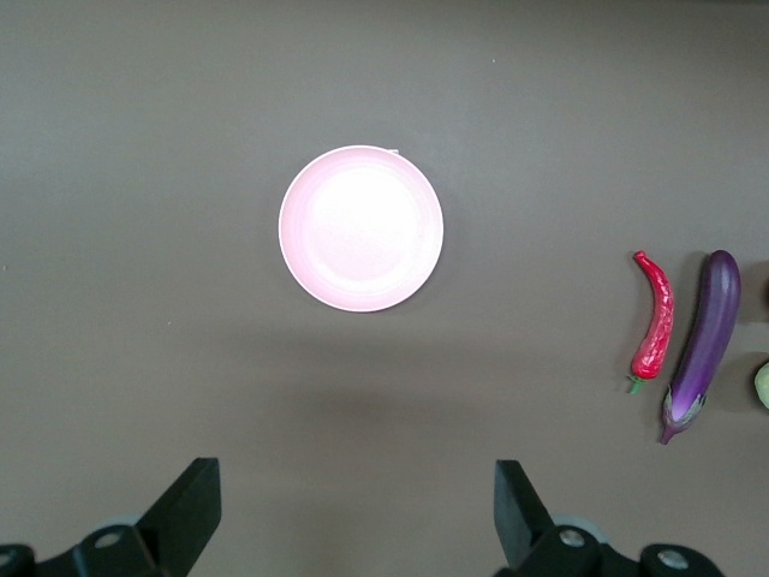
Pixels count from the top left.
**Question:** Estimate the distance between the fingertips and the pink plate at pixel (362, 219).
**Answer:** 0.435 m

